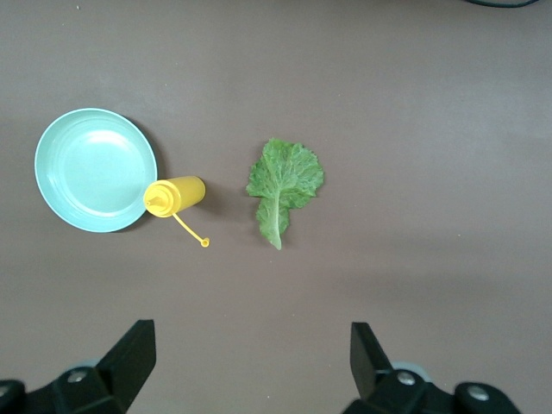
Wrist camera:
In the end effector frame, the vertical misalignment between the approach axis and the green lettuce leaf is 5.4 centimetres up.
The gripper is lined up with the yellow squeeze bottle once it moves 11.4 centimetres to the left and 4.7 centimetres up.
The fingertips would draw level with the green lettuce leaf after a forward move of 37.4 centimetres.
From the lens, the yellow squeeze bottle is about 42.0 centimetres away.
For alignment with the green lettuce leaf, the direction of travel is right.
